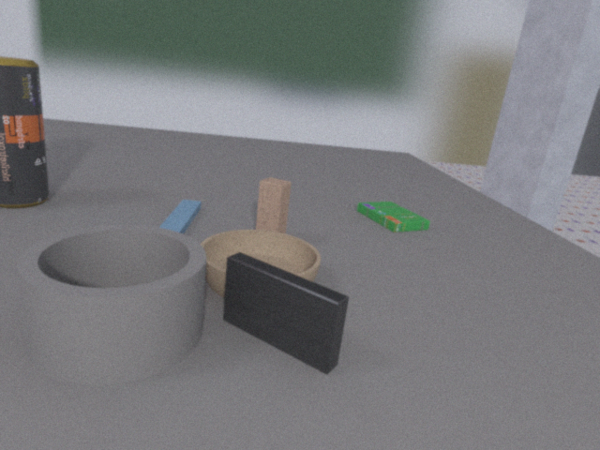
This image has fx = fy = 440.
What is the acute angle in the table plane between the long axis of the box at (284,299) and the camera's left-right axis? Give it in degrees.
35°.
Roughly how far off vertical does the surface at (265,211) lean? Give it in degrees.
0°.
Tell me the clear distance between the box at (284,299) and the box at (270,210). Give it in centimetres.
12.1 centimetres.
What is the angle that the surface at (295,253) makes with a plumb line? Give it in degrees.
16°.
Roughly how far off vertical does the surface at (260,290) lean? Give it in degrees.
0°.
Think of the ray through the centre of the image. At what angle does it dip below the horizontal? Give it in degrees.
19°.
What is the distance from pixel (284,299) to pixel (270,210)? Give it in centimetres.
15.8 centimetres.
